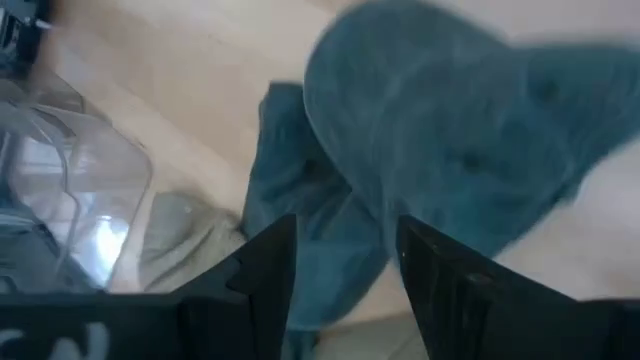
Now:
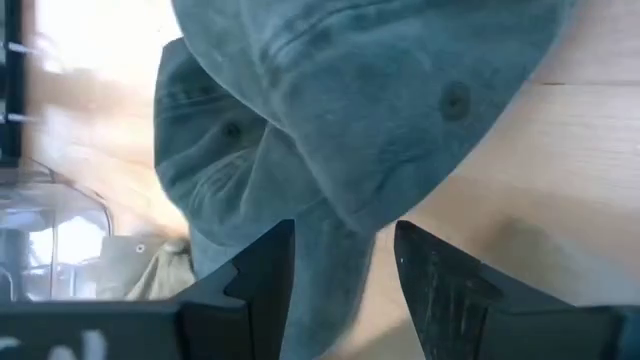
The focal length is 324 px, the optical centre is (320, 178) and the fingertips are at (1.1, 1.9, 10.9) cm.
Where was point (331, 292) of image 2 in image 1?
[355, 291]
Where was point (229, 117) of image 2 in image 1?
[311, 157]
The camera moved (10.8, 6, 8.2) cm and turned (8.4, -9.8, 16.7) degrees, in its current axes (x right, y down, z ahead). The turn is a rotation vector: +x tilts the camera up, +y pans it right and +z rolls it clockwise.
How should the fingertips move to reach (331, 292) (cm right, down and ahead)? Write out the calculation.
Same point in image 1: (355, 291)
Lens distortion: small
With the camera's turn undone = (355, 291) rotated by (-8.4, 9.8, -16.7) degrees = (459, 328)
Disparity in x = 459 - 331 = 128 px
Pixels from centre = 459 - 320 = 139 px
Depth = (focal length · move right - pixels from centre · move ahead) / disparity = (324 · 10.8 - 139 · 8.2) / 128 = (3499.2 - 1139.8) / 128 = 2359.4 / 128 = 18.4 cm
Right of the camera = (x - centre x) · depth / focal length = (331 - 320) · 18.4 / 324 = 0.6 cm
Down from the camera = (y - centre y) · depth / focal length = (292 - 178) · 18.4 / 324 = 6.5 cm
Offset = (right, down, depth) - fingertips = (0.6, 6.5, 18.4) - (1.1, 1.9, 10.9) = (-0.5, 4.6, 7.5) cm
If I closed now, would that point be between the fingertips? no
